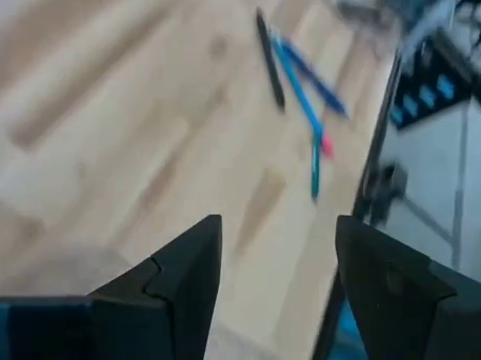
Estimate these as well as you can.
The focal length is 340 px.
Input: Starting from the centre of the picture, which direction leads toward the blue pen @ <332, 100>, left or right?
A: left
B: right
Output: B
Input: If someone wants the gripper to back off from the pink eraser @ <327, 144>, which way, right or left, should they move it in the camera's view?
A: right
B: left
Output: B
